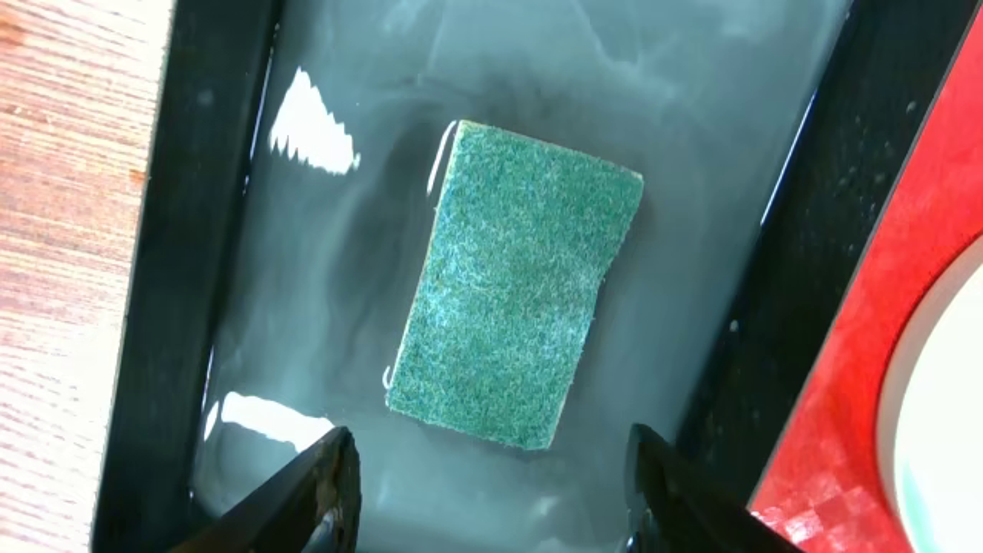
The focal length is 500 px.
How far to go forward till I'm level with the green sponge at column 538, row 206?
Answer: 6.2 cm
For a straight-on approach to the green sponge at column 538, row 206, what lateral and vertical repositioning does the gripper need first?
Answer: right 1.3 cm, up 2.9 cm
